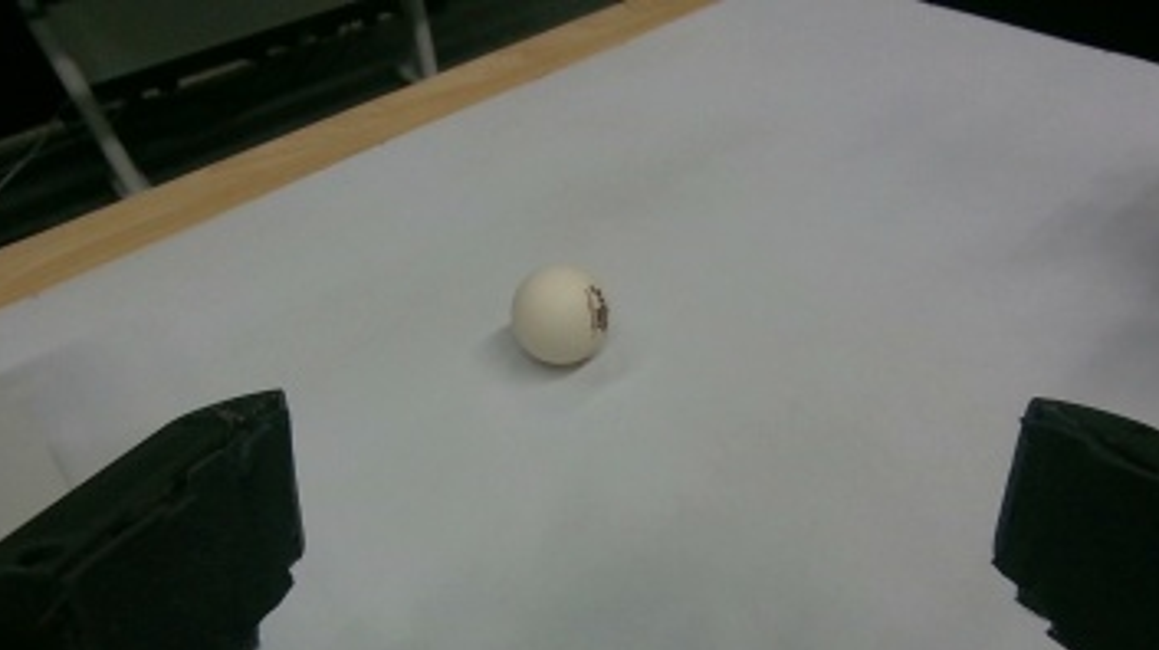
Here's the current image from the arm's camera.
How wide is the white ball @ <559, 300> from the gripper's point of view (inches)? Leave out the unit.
1.5
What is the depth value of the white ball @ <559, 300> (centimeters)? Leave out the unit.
27.3
